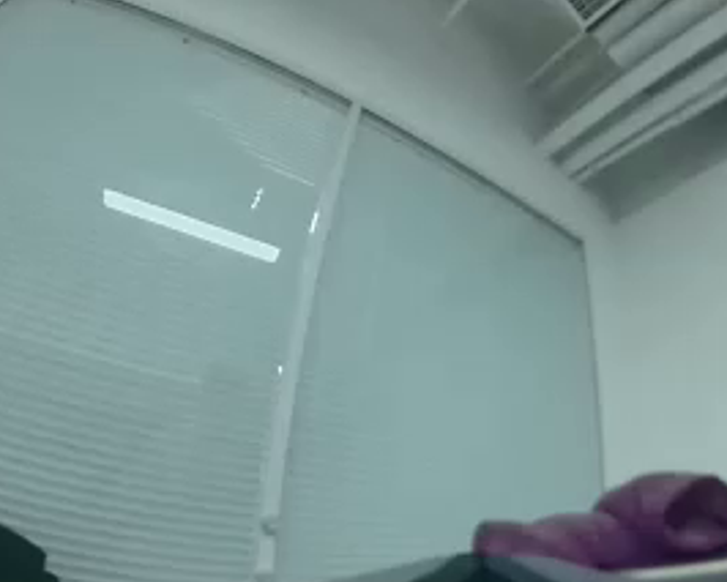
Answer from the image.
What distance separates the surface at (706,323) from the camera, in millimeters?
1156 mm
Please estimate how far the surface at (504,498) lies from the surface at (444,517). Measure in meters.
0.205 m
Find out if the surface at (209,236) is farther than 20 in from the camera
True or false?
true
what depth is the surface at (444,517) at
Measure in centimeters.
89.1 cm
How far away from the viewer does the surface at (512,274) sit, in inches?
52.4 in
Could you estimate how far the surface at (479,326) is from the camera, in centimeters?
118.0 cm
